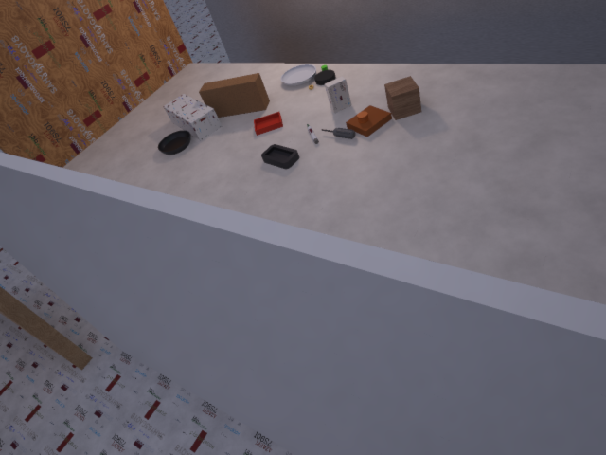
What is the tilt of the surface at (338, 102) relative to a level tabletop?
90 deg.
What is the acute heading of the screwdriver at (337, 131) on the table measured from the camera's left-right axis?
35 deg.
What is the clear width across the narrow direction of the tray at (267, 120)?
4.8 cm.
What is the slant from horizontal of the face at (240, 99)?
90 deg.
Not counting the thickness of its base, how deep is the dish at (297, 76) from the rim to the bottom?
1.2 cm.
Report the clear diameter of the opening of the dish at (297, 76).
9.7 cm.
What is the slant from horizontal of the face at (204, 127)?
90 deg.
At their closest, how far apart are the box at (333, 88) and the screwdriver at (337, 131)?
7.6 cm.
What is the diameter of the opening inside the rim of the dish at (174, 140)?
8.9 cm.
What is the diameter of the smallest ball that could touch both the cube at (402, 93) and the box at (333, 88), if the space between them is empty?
9.4 cm.
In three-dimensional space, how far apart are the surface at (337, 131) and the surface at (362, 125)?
5.5 cm.
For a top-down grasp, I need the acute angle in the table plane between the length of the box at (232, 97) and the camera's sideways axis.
11 deg.
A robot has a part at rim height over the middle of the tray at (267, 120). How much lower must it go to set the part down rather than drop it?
1.2 cm.
